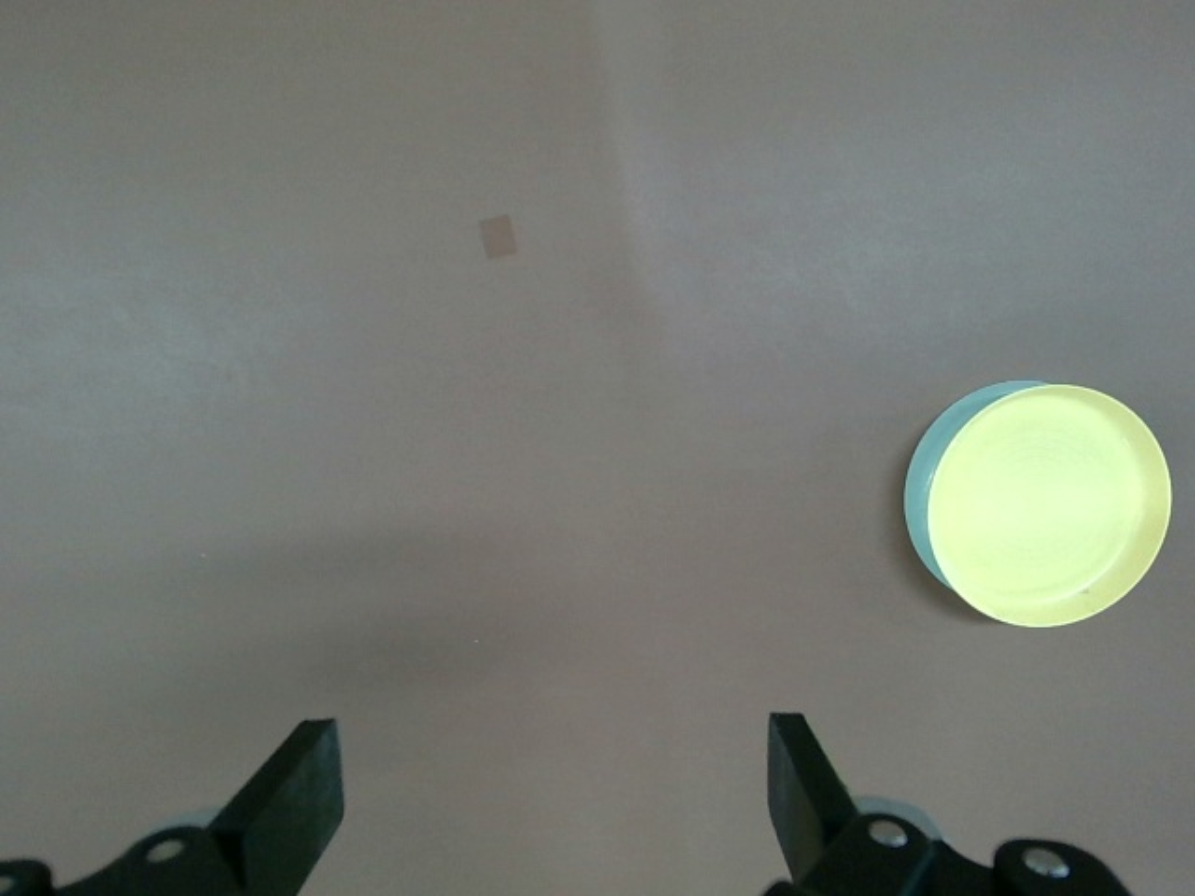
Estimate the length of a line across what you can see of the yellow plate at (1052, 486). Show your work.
Physical size ≈ 18.4 cm
Edges: (1049, 385), (1049, 624)
Apparent size = 624 − 385 = 239 px
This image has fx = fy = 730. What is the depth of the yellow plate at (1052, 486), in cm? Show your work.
Distance from the camera = focal length × physical size / apparent size = 730 × 18.4 / 239 = 56.2 cm
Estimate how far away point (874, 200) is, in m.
0.548
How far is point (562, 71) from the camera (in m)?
0.537
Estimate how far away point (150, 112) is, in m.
0.538
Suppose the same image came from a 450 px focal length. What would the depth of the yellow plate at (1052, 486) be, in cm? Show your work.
Distance from the camera = focal length × physical size / apparent size = 450 × 18.4 / 239 = 34.6 cm
